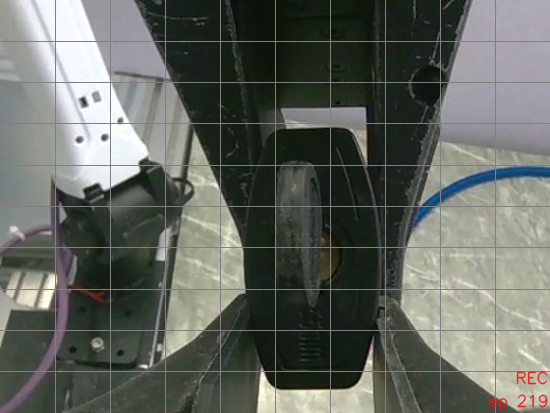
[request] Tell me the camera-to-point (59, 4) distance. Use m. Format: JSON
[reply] {"estimate_m": 0.41}
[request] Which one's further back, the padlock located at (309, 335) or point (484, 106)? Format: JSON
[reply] {"estimate": "point (484, 106)"}
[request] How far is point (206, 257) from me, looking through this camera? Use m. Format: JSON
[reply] {"estimate_m": 0.63}
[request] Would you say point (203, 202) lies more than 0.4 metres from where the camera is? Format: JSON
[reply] {"estimate": true}
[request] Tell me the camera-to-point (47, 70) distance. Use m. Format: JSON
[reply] {"estimate_m": 0.42}
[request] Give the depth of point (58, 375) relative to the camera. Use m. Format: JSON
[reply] {"estimate_m": 0.52}
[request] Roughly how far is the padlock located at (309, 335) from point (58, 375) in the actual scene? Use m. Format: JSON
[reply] {"estimate_m": 0.45}
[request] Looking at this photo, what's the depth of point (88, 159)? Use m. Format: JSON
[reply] {"estimate_m": 0.45}
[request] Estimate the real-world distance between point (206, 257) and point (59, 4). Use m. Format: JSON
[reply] {"estimate_m": 0.29}
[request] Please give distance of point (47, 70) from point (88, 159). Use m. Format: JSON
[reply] {"estimate_m": 0.07}
